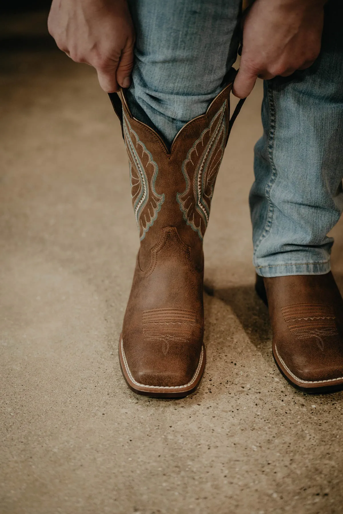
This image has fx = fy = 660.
1. the depth at the boot sole at 161,388?
~77.8 cm
2. the depth at pixel 281,194?
~85.1 cm
3. the depth at pixel 342,321?
~83.4 cm
4. the depth at the boot shaft?
~79.9 cm
5. the depth at the brown cowboy boot at 169,248?
~83.2 cm
6. the depth at pixel 184,351?
~79.9 cm
7. How far back from the lens is pixel 154,374?
~77.8 cm
8. How far would I have to move to get from the boot sole at 161,388 to the brown cowboy boot at 169,248 in a straight line?
~17.5 cm
